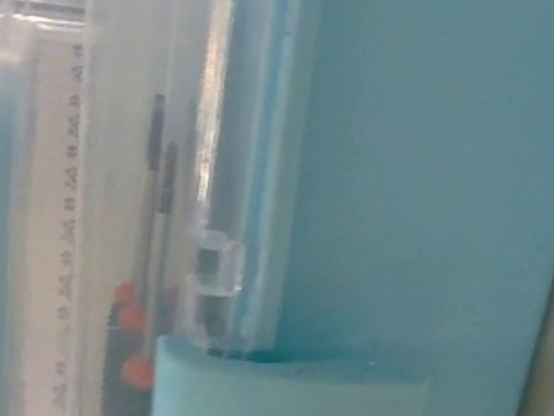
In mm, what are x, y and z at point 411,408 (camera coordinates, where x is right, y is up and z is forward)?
(24, -36, 127)

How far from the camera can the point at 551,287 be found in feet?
0.518

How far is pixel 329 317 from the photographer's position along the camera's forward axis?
13.5 centimetres

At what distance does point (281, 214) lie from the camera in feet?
0.409

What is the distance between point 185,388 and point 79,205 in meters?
0.041

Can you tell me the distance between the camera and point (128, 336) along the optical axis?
5.41 inches

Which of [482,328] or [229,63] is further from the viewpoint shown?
[482,328]

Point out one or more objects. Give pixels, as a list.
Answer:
- clear lid (82,68)

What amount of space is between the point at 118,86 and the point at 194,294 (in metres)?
0.041

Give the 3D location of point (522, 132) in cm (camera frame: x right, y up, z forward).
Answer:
(4.8, 1.5, 14.3)

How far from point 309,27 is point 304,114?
0.015m

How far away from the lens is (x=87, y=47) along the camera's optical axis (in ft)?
0.422

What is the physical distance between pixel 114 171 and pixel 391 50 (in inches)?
2.20

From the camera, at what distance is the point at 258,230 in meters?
0.125

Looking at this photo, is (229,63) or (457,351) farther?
(457,351)

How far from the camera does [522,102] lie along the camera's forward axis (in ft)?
0.463

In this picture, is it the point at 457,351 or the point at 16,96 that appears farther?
the point at 457,351

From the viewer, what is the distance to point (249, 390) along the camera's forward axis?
0.121 metres
